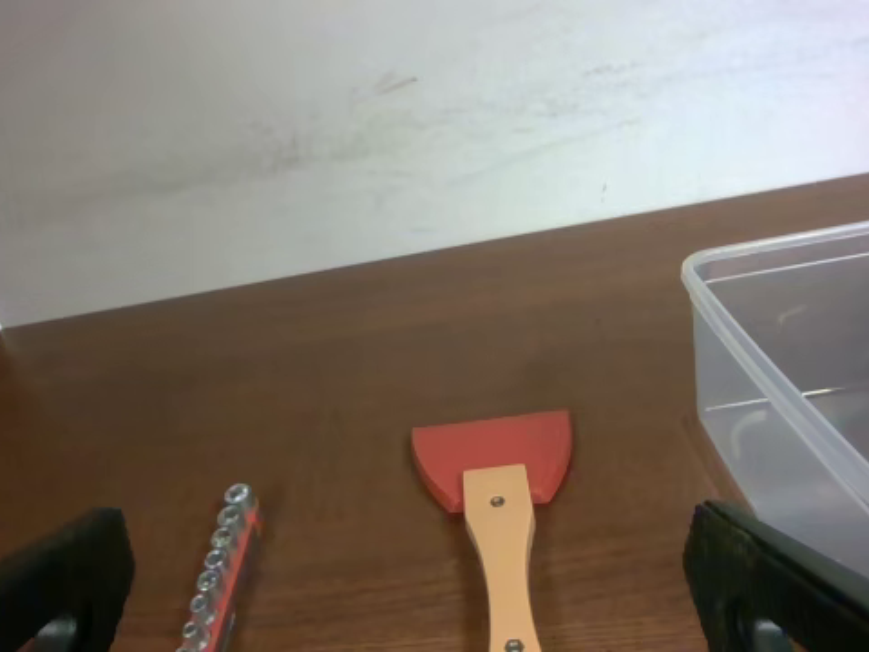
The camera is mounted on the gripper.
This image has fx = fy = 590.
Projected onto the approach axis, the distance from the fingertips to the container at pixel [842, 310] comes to 20.7 cm.
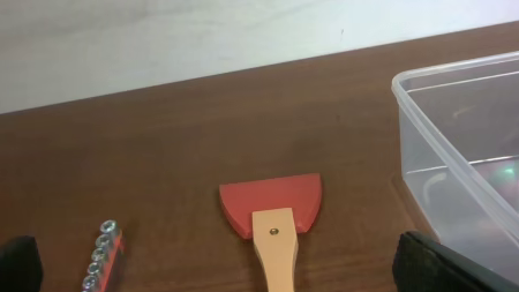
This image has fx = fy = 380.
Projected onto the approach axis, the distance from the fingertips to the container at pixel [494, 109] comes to 20.7 cm.
